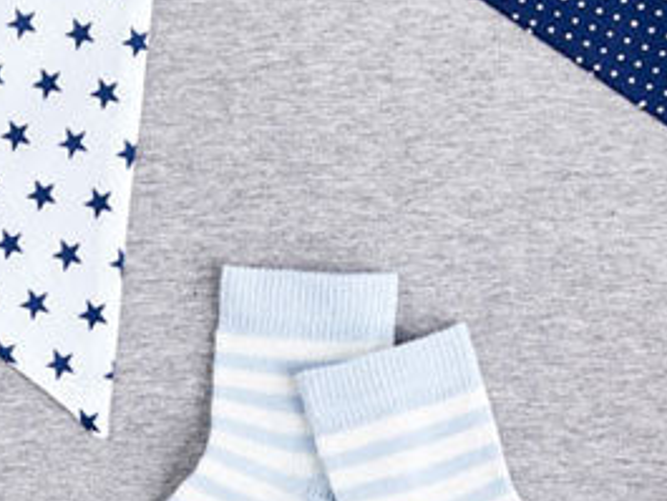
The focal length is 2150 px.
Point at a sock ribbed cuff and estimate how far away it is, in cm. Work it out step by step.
Pixel: (391, 381)
Endpoints: (305, 406), (474, 356)
Span in pixels = √((474 − 305)² + (406 − 356)²) = 176 px
Physical span ≈ 5.1 cm
Distance = focal length × physical span ÷ span in pixels = 2150 × 5.1 ÷ 176 = 62.3 cm
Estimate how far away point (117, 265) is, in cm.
63.6
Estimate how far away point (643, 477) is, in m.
0.64
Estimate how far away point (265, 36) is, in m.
0.64
